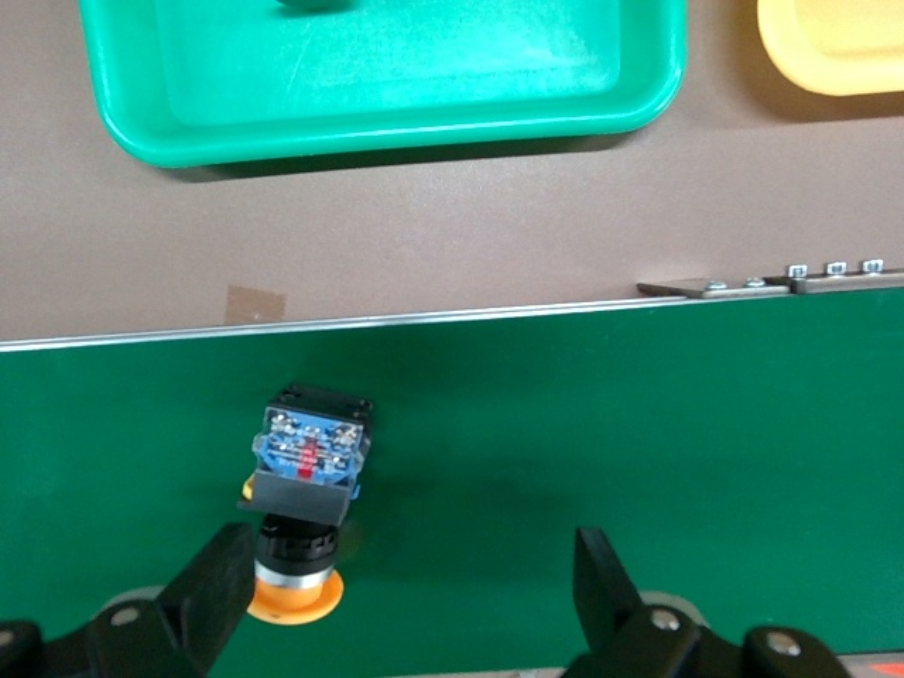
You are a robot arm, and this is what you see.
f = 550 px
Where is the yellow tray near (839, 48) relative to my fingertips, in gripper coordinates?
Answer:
The gripper should go 186 mm right, 182 mm up and 102 mm forward.
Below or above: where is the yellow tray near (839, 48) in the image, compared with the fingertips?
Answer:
The yellow tray near (839, 48) appears above the fingertips in the image.
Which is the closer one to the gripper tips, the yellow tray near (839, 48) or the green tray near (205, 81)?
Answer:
I'd say the green tray.
